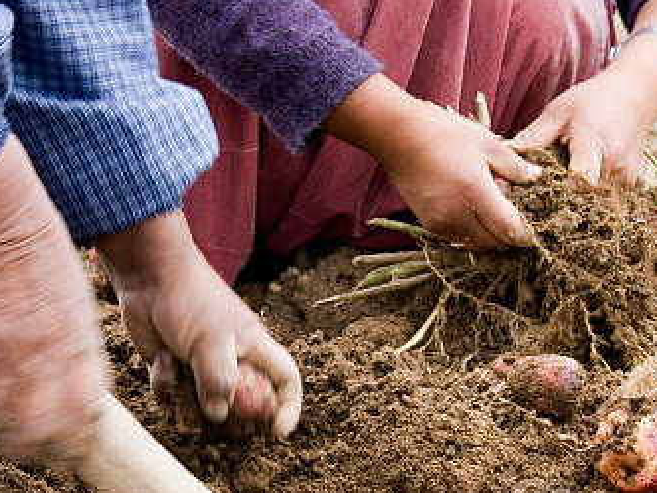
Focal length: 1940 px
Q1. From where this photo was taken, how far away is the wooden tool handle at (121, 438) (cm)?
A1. 109 cm.

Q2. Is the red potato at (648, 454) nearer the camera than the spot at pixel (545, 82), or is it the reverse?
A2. The red potato at (648, 454).

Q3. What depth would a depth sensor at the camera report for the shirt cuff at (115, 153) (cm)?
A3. 118 cm.

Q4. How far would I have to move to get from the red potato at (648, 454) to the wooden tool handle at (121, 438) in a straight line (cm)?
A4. 38 cm.

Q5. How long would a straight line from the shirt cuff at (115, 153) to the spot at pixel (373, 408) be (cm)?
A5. 30 cm.

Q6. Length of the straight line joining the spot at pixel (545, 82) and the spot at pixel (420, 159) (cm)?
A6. 23 cm.

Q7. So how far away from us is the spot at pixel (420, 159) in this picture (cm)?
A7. 145 cm.

